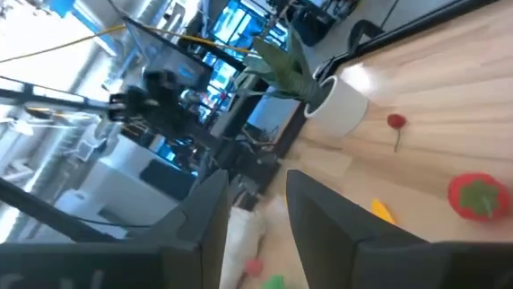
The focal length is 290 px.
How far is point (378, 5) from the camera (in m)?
3.372
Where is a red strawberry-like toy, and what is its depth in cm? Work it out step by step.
Pixel: (478, 195)
Endpoints: (478, 173), (478, 221)
Size in the image = 221 - 173 = 48 px
Physical size ≈ 3.8 cm
Distance = focal length * physical size / size in the image = 290 * 3.8 / 48 = 23.0 cm
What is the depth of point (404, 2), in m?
2.873
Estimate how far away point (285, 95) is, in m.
0.563
